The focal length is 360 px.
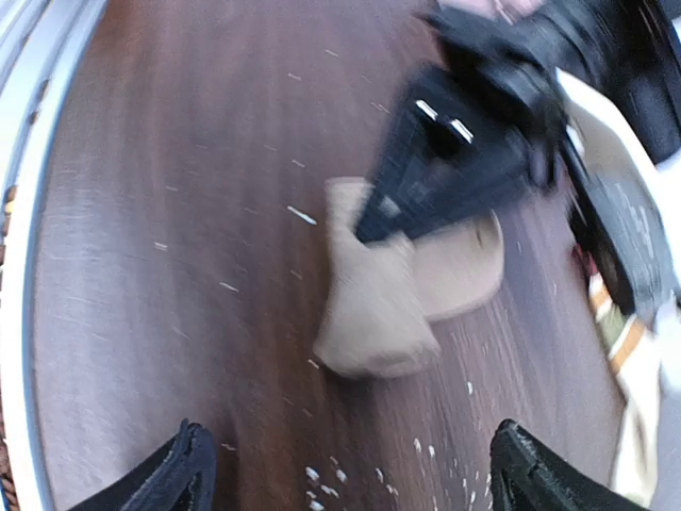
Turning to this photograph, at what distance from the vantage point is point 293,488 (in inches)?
4.83

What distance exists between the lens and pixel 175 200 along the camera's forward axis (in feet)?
0.484

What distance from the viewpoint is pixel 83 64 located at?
5.83 inches

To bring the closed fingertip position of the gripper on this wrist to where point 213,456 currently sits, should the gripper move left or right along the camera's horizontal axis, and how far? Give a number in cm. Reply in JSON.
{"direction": "left", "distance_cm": 4.1}

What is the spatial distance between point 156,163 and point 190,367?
94 millimetres

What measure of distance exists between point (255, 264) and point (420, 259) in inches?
3.54

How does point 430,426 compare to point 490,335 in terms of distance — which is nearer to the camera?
point 430,426

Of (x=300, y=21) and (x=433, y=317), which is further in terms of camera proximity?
(x=300, y=21)

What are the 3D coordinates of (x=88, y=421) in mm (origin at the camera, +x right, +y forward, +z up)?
(-95, 100, -62)

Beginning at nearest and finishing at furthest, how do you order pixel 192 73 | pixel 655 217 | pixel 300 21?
pixel 655 217 → pixel 192 73 → pixel 300 21

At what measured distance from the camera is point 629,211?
9.7cm

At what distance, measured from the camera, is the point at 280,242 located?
0.535ft

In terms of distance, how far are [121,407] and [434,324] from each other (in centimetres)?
15.1

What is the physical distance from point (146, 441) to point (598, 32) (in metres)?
0.265

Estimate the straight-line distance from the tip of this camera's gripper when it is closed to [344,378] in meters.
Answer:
0.059

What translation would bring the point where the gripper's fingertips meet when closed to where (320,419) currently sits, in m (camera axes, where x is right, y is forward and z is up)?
(-0.012, 0.047, -0.015)

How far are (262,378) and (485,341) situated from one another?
0.128 metres

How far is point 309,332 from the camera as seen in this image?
0.500ft

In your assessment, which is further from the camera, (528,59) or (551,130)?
(551,130)

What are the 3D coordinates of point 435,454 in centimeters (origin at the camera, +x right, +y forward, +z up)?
(4.4, 15.4, -9.8)

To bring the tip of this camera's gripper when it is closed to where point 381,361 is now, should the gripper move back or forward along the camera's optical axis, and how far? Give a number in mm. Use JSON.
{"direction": "forward", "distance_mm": 35}

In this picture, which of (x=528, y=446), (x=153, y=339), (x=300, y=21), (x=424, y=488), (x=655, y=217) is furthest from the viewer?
(x=300, y=21)

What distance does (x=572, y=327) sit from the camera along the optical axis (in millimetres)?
241

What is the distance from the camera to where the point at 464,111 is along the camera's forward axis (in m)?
0.135

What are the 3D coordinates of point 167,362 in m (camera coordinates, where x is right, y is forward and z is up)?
(-0.068, 0.122, -0.042)

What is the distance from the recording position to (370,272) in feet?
0.473

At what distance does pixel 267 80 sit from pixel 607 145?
0.603 ft
